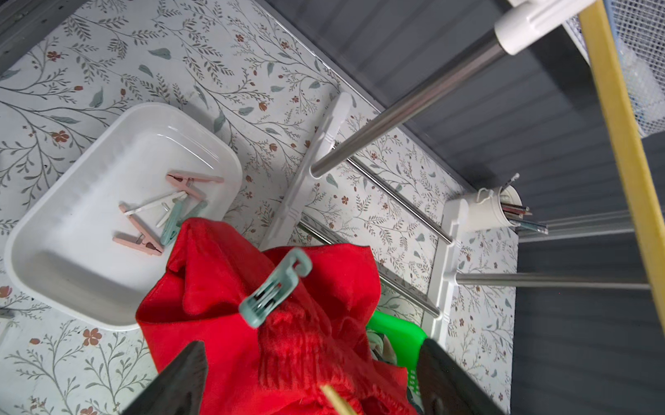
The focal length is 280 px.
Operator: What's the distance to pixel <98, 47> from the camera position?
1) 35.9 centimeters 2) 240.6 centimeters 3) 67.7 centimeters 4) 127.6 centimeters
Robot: 1) 35.9 centimeters
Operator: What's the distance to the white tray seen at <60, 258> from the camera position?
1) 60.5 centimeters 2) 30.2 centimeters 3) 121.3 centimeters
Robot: 2) 30.2 centimeters
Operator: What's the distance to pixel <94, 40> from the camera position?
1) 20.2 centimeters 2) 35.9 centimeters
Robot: 2) 35.9 centimeters
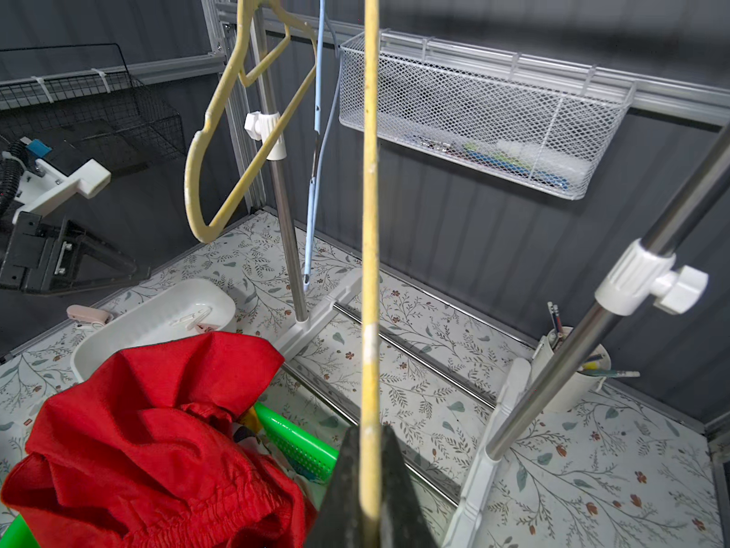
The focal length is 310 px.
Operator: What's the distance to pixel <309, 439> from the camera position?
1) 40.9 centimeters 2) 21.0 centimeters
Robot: 1) 40.9 centimeters
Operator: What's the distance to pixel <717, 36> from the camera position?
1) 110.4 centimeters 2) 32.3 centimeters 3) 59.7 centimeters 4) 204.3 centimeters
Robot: 2) 32.3 centimeters
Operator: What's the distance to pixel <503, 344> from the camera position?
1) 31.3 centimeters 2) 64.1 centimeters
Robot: 2) 64.1 centimeters
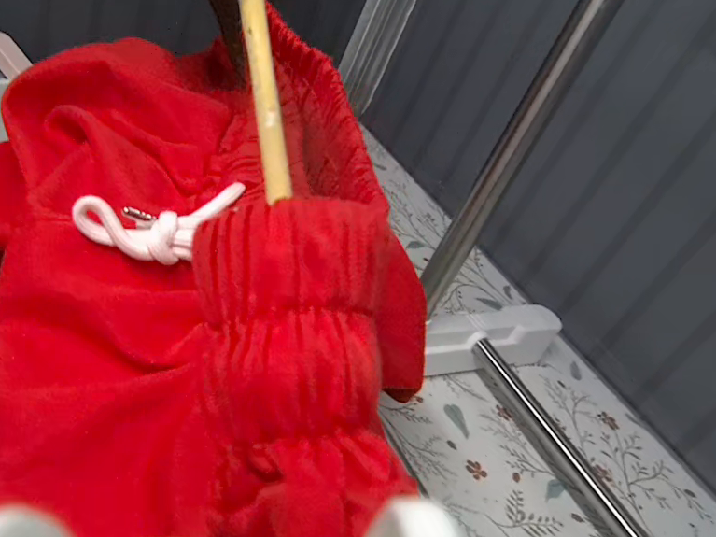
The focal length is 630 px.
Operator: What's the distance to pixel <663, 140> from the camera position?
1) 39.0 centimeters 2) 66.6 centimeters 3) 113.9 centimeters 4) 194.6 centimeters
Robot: 2) 66.6 centimeters
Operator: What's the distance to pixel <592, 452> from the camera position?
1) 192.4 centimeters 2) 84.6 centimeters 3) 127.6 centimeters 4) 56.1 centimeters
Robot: 4) 56.1 centimeters
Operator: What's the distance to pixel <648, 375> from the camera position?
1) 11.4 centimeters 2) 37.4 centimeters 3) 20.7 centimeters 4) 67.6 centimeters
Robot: 4) 67.6 centimeters
